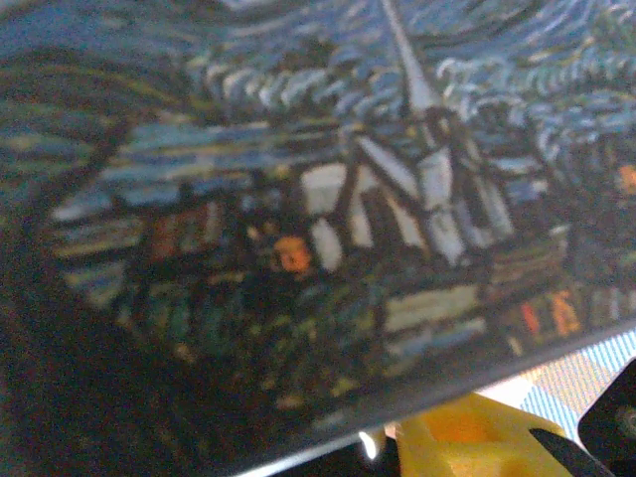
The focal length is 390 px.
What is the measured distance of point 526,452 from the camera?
0.06 metres

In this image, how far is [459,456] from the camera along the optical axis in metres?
0.06

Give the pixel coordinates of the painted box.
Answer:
(318, 199)
